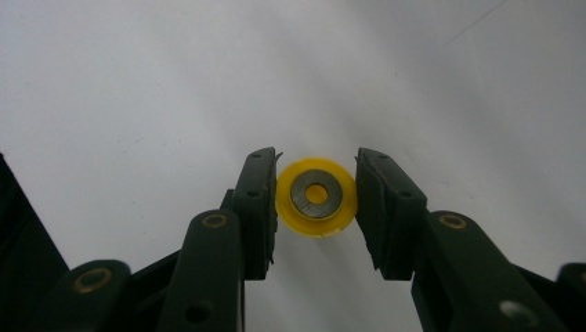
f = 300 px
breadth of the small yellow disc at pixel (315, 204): 2.3 cm.
